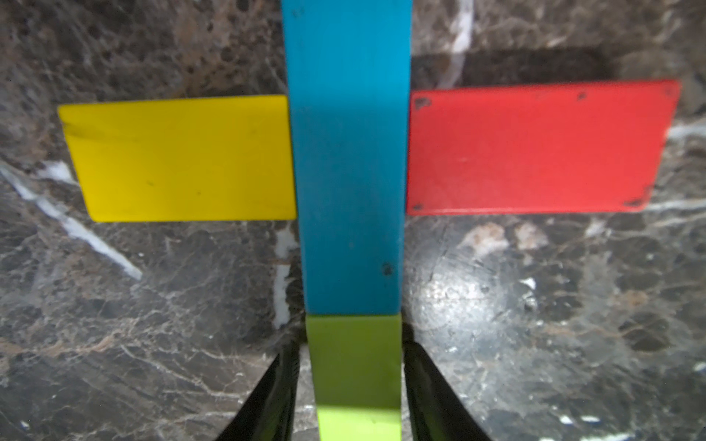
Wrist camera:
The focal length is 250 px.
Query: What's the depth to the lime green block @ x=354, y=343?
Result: 7.8 centimetres
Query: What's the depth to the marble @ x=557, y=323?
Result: 8.9 centimetres
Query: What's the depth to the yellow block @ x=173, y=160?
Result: 6.6 centimetres
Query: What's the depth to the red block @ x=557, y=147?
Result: 6.0 centimetres
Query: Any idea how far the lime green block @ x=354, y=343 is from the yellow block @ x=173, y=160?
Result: 7.2 centimetres
